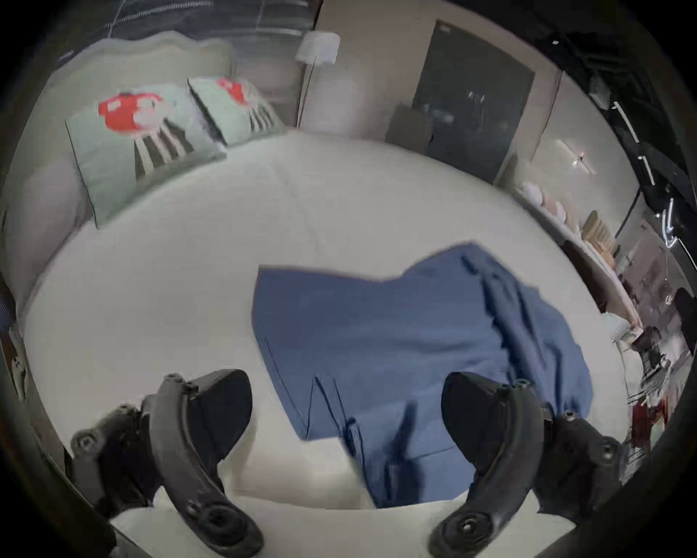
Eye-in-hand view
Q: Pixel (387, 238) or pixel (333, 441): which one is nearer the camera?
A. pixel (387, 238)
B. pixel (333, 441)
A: B.
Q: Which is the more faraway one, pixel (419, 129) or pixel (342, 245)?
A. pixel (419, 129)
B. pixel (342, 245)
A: A.
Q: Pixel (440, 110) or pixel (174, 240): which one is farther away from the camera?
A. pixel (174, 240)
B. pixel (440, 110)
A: B.
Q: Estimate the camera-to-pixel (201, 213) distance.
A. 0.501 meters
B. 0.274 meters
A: B.
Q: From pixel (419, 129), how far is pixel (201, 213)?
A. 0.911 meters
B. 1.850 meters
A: B.
